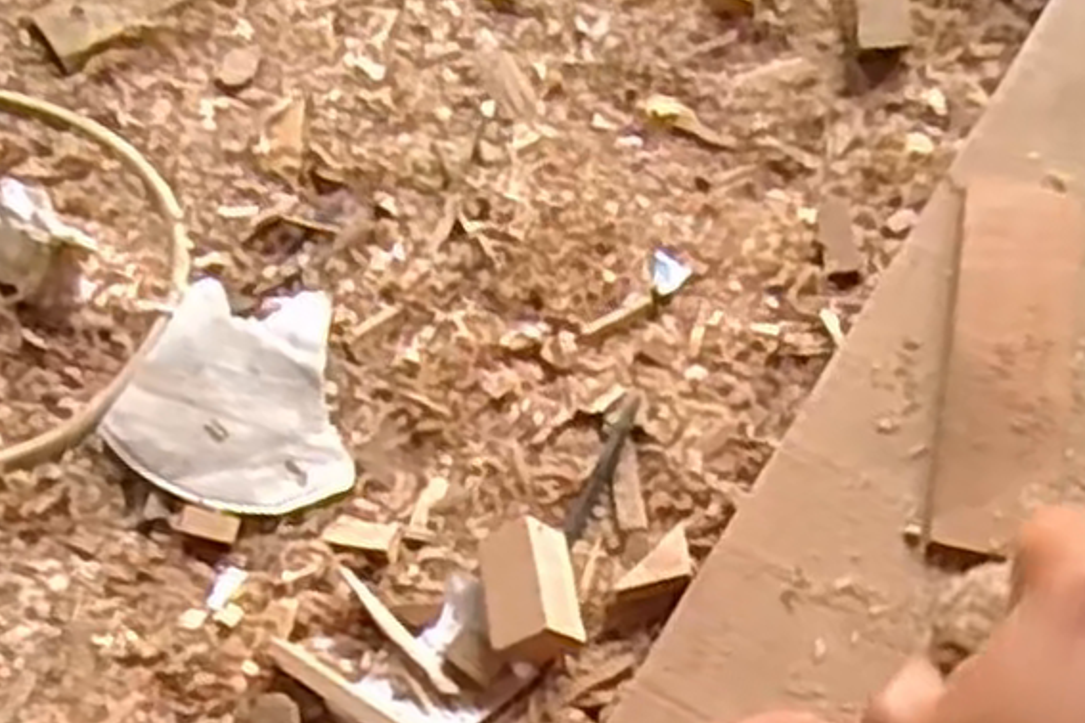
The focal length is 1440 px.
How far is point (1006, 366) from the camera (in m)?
0.625
